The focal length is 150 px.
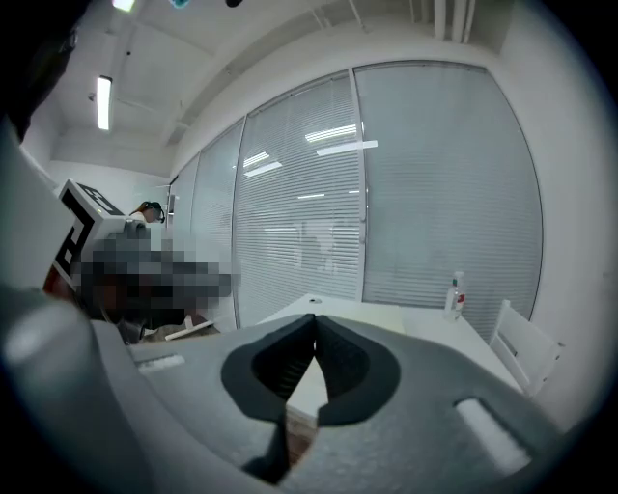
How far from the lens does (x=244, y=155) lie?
1.164 metres

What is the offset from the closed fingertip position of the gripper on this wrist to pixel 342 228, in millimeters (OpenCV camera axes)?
(176, -134, 676)

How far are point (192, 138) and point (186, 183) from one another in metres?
1.026

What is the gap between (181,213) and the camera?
6.320ft

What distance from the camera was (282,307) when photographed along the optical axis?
3.173 feet

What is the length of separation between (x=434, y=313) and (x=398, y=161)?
772 millimetres

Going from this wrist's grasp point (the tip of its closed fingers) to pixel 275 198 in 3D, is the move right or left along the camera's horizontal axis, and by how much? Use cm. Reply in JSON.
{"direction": "left", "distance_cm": 24.3}

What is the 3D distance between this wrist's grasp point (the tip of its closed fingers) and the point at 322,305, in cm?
65.0

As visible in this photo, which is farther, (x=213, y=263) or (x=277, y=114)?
(x=213, y=263)

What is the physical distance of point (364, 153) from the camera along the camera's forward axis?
0.712m

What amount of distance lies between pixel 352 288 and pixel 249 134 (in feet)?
5.183

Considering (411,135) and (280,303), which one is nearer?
(411,135)

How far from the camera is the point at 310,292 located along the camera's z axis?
0.869 metres

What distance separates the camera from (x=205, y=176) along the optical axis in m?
1.525

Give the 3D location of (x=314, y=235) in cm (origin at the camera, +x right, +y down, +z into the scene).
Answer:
(1.8, -4.2, 85.7)

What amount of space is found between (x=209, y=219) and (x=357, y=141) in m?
1.596

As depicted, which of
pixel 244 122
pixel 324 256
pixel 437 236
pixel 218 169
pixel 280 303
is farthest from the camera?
pixel 218 169

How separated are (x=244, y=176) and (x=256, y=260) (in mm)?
737

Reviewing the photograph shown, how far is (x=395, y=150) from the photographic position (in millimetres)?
642

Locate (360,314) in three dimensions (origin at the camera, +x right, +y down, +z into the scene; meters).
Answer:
(0.177, 0.255, 0.479)

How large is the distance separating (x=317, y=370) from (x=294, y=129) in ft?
4.343

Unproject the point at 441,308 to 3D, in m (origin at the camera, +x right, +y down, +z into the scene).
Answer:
(0.647, 0.325, 0.546)

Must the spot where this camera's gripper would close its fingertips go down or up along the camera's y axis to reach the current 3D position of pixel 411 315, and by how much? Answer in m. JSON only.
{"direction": "down", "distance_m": 0.272}

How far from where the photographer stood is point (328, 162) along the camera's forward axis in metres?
0.812

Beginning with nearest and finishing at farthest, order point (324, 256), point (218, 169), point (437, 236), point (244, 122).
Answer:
1. point (437, 236)
2. point (324, 256)
3. point (244, 122)
4. point (218, 169)

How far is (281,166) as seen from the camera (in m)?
0.968

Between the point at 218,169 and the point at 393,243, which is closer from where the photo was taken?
the point at 393,243
